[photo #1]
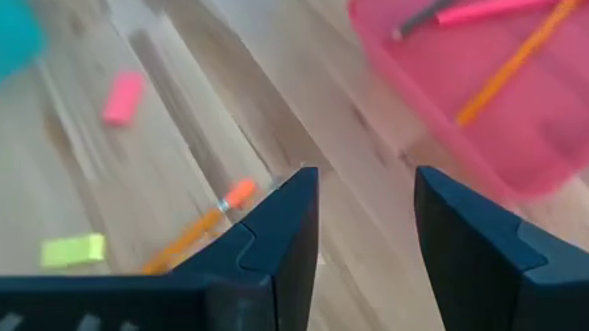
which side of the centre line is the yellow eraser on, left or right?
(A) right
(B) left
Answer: B
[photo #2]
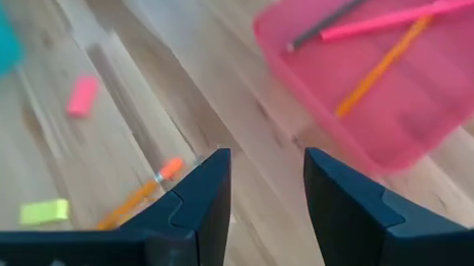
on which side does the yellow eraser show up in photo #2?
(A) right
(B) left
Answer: B
